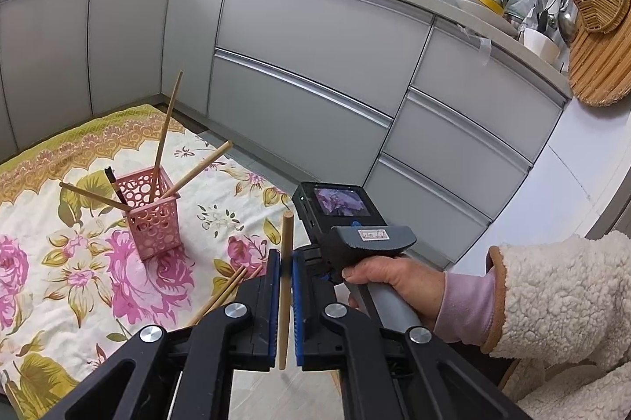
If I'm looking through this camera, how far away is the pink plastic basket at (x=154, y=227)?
12.6 inches
